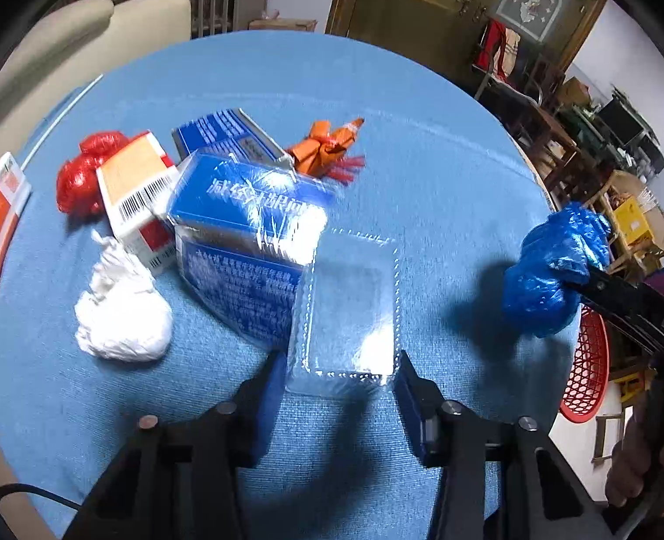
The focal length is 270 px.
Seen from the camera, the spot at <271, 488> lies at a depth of 9.9 cm.
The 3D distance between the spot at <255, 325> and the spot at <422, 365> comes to 9.8 cm.
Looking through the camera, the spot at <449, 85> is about 37.9 cm away.
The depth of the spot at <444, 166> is 24.0 cm.
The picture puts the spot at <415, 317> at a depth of 16.1 cm.
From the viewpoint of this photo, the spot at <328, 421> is 12.2 cm away.
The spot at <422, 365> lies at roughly 14.6 cm from the camera.
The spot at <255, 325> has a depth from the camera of 12.9 cm.
